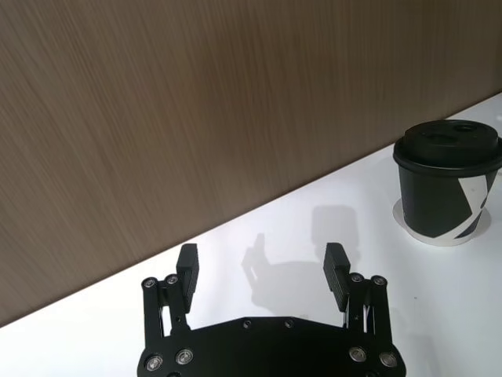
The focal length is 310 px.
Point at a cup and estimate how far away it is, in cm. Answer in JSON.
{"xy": [449, 160], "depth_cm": 24.8}
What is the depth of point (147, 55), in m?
0.302
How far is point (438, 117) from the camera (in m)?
0.541
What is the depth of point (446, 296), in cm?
24.9
